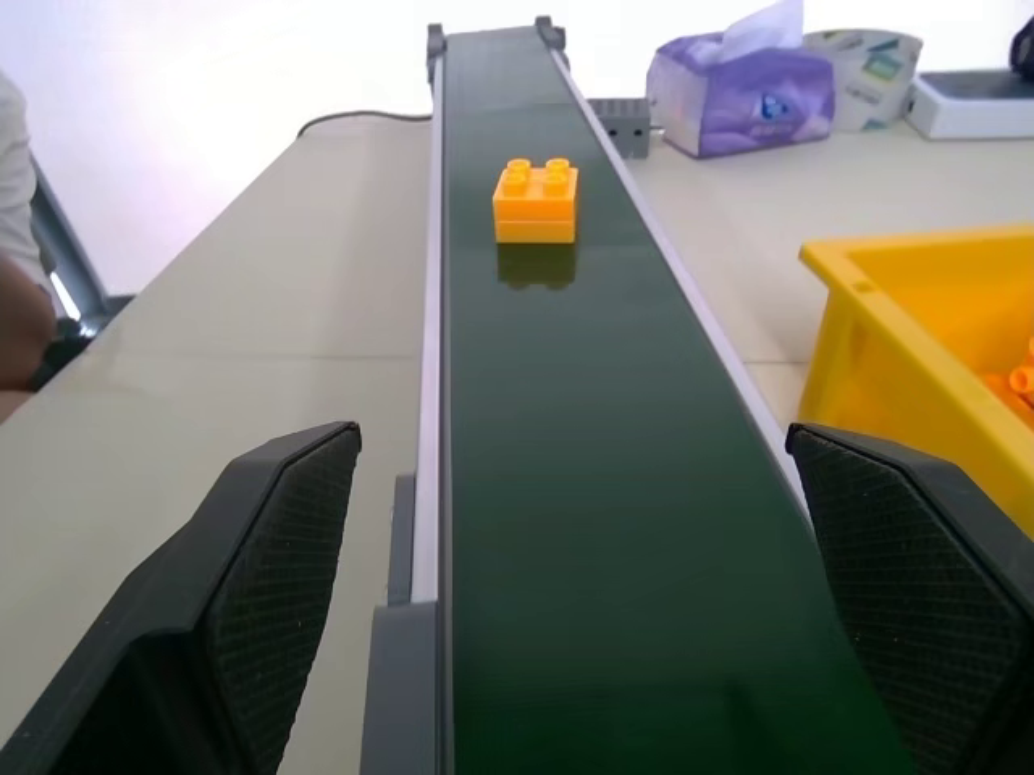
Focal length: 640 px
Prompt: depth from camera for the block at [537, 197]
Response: 23.5 centimetres

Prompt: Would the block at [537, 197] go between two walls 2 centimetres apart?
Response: no

